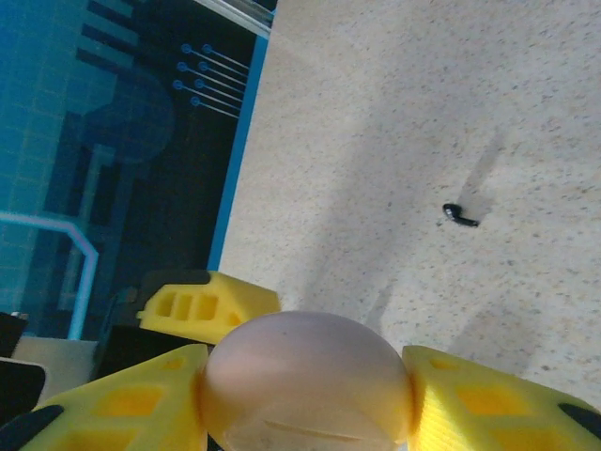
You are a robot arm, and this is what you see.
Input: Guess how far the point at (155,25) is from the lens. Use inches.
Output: Approx. 27.0 inches.
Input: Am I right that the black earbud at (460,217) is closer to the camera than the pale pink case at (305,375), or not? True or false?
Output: False.
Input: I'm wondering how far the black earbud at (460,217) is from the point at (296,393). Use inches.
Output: Approx. 11.0 inches.
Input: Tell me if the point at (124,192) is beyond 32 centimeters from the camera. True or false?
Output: True.
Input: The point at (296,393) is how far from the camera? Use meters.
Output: Approx. 0.069 meters.
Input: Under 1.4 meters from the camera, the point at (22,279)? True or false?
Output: True.
